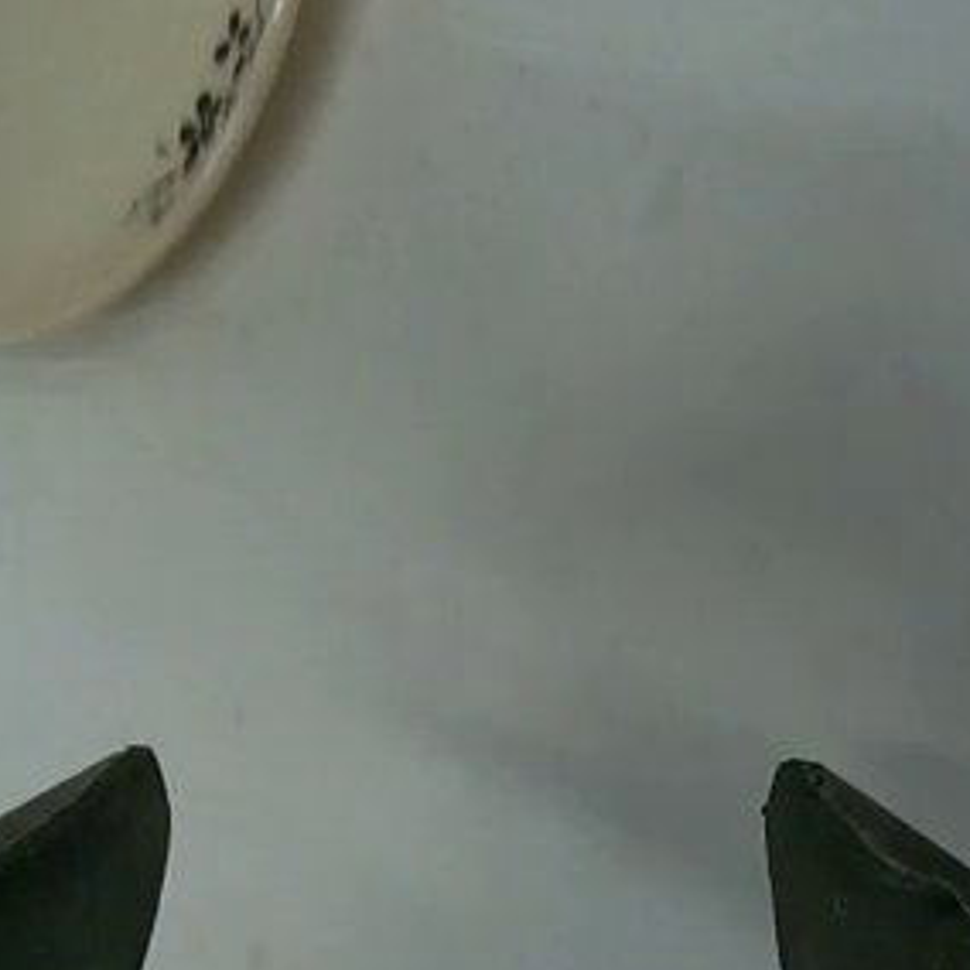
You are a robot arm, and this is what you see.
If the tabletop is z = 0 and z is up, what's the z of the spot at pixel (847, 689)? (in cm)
~0.0cm
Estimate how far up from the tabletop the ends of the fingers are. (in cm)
~5.9cm
